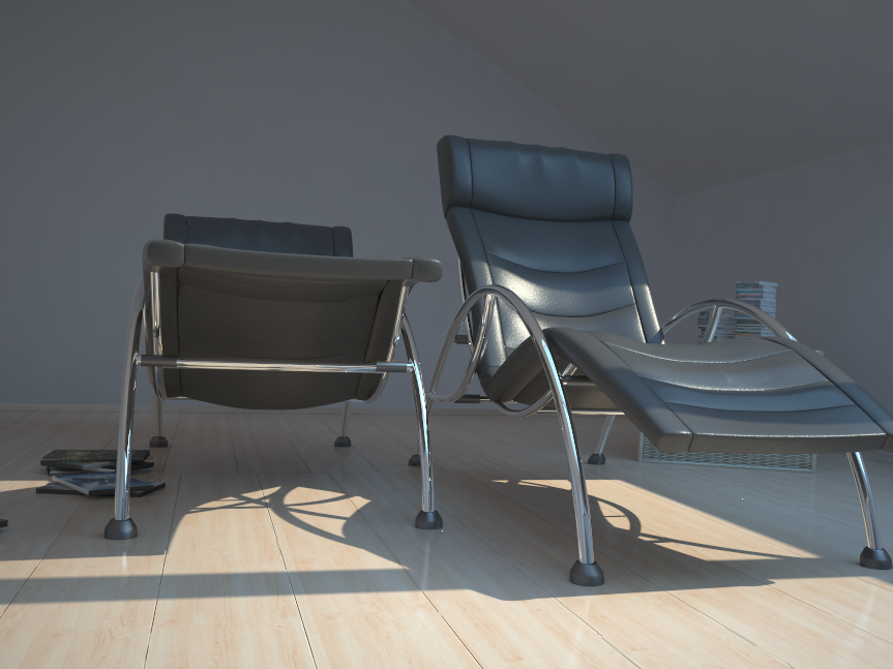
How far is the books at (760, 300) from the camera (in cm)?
406.6
